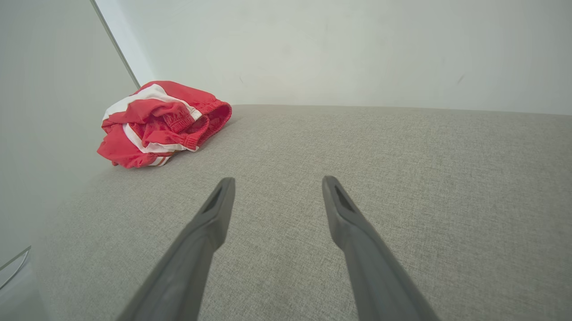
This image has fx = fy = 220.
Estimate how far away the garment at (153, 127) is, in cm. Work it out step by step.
Physical size ≈ 20.7 cm
Edges: (106, 158), (209, 92)
Size in pixels = √((209 - 106)² + (158 - 92)²) = 122 px
Depth = focal length · physical size / size in pixels = 220 · 20.7 / 122 = 37.3 cm
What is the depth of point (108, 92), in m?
0.866
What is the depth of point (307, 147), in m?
0.281
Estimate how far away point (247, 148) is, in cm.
31.7
